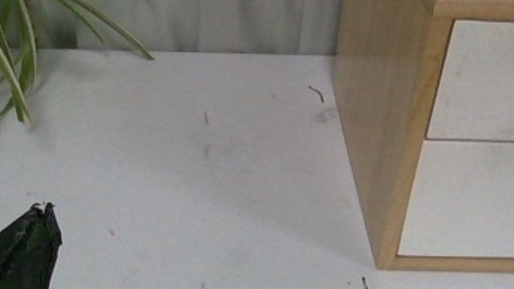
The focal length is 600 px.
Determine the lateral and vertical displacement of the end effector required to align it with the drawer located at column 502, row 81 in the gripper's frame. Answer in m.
0.145m right, 0.096m down.
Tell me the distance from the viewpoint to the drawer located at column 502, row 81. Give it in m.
0.337m.
